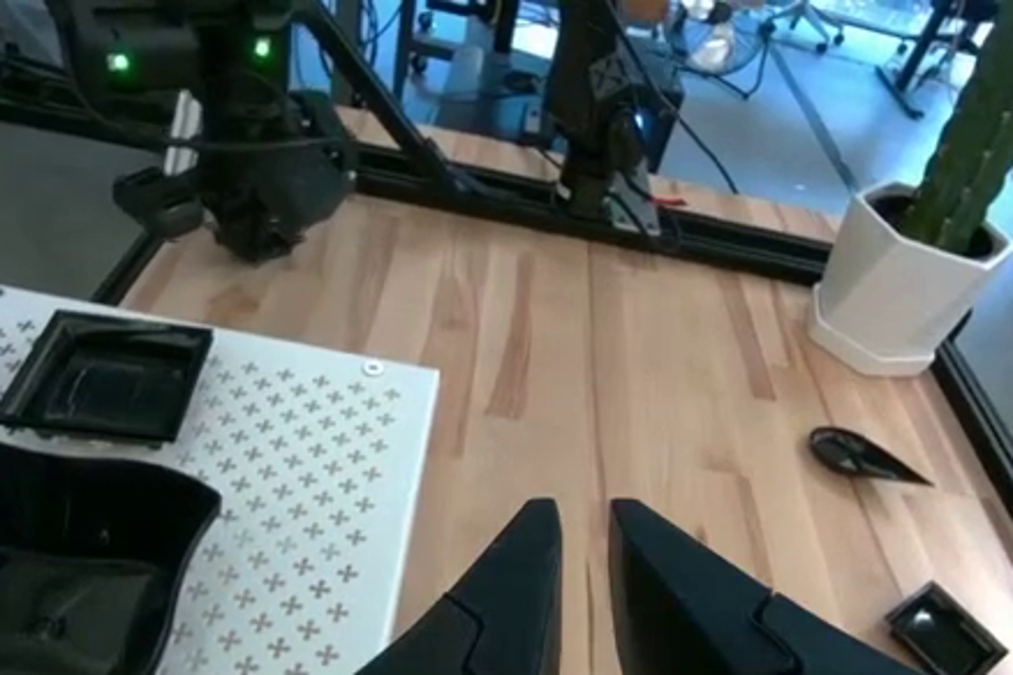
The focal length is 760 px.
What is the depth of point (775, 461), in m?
0.600
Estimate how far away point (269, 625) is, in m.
0.252
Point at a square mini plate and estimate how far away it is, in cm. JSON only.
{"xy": [102, 384], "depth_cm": 29.4}
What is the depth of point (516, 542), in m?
0.089
